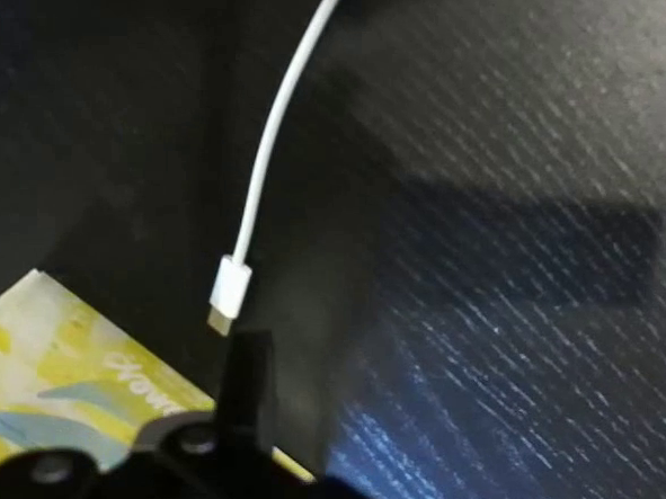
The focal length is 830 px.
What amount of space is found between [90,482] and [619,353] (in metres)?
0.16

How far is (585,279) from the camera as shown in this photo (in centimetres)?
21.9

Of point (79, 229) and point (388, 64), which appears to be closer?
point (388, 64)

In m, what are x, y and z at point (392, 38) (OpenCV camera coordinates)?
(0.015, -0.051, 0.204)

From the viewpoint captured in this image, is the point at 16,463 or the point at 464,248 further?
the point at 464,248

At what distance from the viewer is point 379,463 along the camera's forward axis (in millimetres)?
254

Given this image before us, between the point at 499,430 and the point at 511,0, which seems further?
the point at 499,430

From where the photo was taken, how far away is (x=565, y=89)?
201 mm

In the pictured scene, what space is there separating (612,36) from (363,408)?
0.408 feet

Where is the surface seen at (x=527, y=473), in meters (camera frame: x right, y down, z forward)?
(0.059, 0.068, 0.246)

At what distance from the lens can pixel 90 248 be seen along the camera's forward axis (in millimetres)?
241

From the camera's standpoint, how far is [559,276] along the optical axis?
0.22m

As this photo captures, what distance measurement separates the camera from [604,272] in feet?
0.71

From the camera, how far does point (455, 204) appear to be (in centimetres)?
21.7

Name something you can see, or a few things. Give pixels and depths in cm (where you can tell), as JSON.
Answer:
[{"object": "thin white cable", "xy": [284, 98]}, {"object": "small plug", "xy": [230, 285], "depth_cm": 23.6}]

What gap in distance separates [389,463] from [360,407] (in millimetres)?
22

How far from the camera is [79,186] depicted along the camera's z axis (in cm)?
23.4
